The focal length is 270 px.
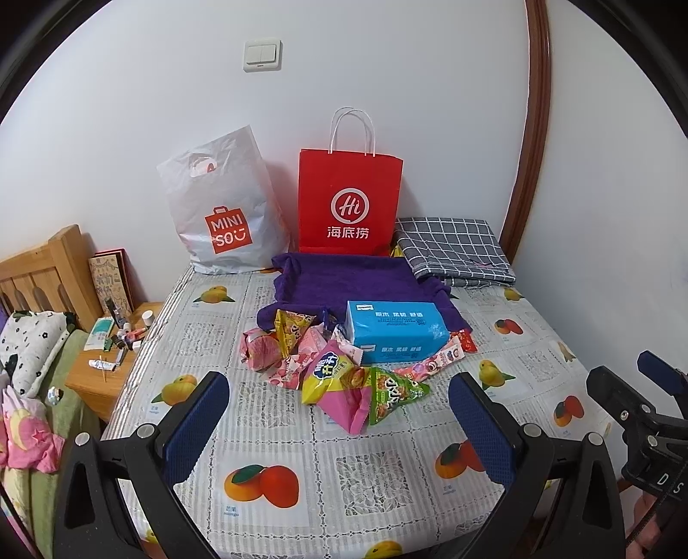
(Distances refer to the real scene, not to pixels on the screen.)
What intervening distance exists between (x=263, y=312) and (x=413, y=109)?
0.606 meters

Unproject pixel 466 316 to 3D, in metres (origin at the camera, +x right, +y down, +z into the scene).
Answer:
(0.269, 0.037, 0.520)

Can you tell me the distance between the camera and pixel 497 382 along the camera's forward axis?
370 mm

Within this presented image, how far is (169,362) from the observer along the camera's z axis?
0.354 meters

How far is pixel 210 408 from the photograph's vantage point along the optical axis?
87 mm

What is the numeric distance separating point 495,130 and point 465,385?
2.701 ft

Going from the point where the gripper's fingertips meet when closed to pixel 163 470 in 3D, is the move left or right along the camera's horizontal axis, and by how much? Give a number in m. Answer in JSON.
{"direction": "left", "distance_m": 0.051}

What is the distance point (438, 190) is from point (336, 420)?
2.173 ft

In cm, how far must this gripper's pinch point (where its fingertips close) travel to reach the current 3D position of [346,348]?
23.6

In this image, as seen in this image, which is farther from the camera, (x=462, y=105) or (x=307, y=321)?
(x=462, y=105)

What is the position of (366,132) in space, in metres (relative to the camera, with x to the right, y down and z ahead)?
(0.064, -0.412, 0.561)

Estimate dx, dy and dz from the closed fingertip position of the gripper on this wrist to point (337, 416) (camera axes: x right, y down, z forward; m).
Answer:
(-0.003, 0.107, 0.167)

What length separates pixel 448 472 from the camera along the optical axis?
25.3 cm

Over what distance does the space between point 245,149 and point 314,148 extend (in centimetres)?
20.5

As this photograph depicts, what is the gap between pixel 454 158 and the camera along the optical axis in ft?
2.036

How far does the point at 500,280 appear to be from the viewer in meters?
0.624

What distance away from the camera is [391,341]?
382mm

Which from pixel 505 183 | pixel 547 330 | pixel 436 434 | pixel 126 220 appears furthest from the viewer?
pixel 505 183

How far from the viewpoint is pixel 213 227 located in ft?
1.689

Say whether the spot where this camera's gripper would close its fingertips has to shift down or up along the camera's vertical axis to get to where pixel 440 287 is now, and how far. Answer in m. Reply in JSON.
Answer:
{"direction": "up", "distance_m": 0.058}

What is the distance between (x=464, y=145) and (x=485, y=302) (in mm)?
443

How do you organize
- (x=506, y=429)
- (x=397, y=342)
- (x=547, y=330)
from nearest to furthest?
(x=506, y=429) < (x=397, y=342) < (x=547, y=330)

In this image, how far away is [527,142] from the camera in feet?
1.860

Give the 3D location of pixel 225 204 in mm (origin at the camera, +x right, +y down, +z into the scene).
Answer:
(-231, -192, 477)

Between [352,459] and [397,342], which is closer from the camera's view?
[352,459]

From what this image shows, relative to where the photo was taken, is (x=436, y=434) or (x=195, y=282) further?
(x=195, y=282)

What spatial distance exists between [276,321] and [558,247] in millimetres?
801
